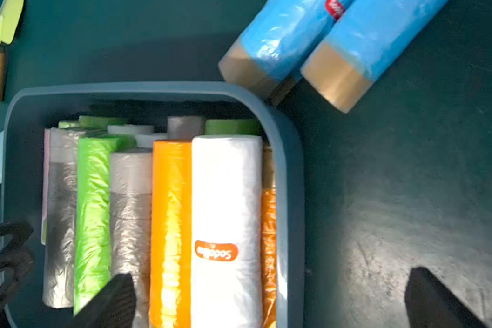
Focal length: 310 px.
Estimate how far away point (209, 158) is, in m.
0.192
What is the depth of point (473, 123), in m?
0.198
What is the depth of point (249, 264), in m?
0.189
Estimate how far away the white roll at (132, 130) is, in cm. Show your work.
Real size ~ 4.4 cm
Edge pixels: (107, 130), (153, 130)
Size in the image = 153 - 107 = 46 px
Depth = focal length * real size / size in the image = 310 * 4.4 / 46 = 29.7 cm
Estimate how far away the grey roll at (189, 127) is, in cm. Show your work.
Real size ~ 3.2 cm
Edge pixels: (167, 127), (204, 127)
Size in the image = 204 - 167 = 37 px
Depth = focal length * real size / size in the image = 310 * 3.2 / 37 = 26.8 cm
